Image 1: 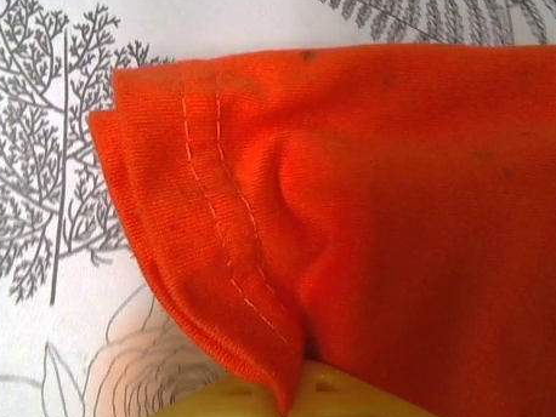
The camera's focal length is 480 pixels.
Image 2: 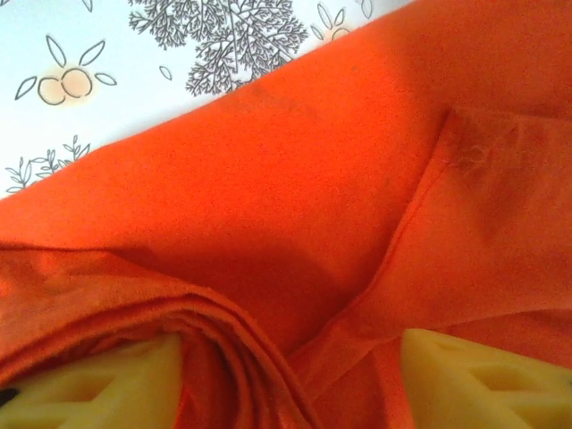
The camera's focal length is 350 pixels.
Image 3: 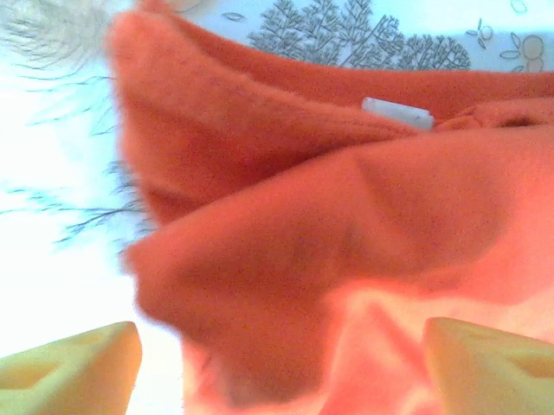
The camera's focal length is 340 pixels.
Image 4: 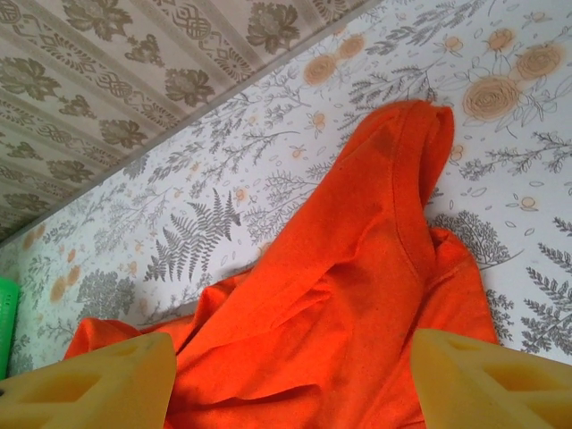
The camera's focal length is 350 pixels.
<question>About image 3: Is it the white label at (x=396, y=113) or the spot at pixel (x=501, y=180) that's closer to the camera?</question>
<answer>the spot at pixel (x=501, y=180)</answer>
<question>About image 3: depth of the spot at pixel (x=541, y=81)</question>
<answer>approx. 13.5 cm</answer>
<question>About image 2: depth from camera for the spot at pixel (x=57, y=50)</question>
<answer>approx. 11.3 cm</answer>
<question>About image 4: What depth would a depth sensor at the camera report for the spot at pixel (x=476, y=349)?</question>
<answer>approx. 7.7 cm</answer>
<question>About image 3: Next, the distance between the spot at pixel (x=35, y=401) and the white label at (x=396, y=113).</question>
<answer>approx. 12.3 cm</answer>
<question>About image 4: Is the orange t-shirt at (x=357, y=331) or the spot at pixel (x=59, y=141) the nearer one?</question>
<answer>the orange t-shirt at (x=357, y=331)</answer>
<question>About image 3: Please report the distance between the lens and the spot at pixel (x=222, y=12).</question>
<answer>approx. 10.4 cm</answer>
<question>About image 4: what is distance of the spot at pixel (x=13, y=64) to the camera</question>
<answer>approx. 41.1 cm</answer>
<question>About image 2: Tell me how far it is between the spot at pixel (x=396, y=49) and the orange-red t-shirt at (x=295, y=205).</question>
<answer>approx. 6.5 cm</answer>
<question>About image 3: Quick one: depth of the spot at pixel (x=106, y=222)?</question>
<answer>approx. 10.5 cm</answer>
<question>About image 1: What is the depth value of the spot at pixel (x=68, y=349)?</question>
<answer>approx. 9.3 cm</answer>
